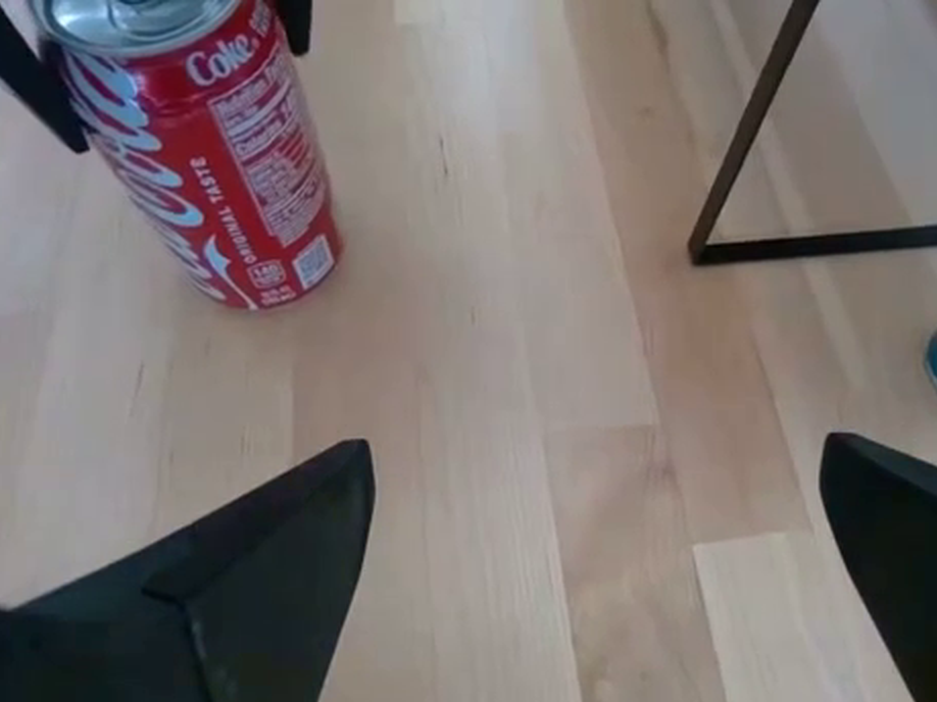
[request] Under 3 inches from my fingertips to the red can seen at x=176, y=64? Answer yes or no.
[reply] No
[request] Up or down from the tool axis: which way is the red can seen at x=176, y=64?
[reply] Up
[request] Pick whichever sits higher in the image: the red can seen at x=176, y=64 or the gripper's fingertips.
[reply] The red can seen at x=176, y=64
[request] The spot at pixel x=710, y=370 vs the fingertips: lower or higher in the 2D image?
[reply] Higher
